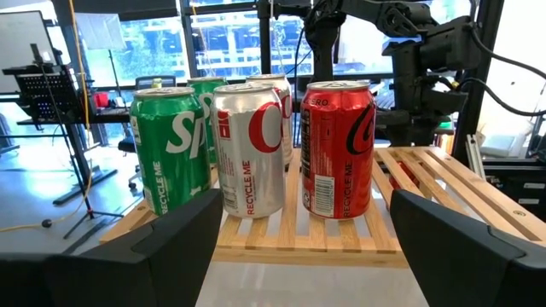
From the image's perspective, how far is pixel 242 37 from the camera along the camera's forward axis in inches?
131.21

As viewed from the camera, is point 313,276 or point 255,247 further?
point 313,276

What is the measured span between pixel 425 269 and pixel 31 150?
4.79 metres

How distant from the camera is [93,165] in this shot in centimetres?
322.9

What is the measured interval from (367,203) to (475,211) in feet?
0.37

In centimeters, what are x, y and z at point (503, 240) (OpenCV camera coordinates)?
(5.4, 2.0, 6.4)

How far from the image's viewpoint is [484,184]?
12.50 inches

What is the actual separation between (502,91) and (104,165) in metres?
4.16

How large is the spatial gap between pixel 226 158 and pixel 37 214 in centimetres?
300.6

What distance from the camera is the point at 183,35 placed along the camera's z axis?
10.865 feet

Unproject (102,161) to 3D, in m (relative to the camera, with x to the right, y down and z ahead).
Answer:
(-2.143, 0.065, 3.406)

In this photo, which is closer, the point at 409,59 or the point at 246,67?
the point at 409,59

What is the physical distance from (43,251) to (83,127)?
4.382ft

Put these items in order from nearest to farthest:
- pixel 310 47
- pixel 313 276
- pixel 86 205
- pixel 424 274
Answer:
pixel 424 274 → pixel 313 276 → pixel 310 47 → pixel 86 205

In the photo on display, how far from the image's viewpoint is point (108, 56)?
132.86 inches

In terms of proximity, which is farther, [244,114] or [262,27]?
[262,27]

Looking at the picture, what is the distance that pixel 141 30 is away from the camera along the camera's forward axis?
3317 millimetres

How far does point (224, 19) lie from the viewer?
328.6 centimetres

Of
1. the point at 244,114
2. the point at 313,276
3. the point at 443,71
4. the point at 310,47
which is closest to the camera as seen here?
the point at 244,114

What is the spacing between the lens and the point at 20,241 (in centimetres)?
202.8

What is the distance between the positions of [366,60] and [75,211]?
2.98 metres

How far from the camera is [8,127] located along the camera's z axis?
339.5 cm

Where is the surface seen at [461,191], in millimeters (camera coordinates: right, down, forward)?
(209, 39, 306)
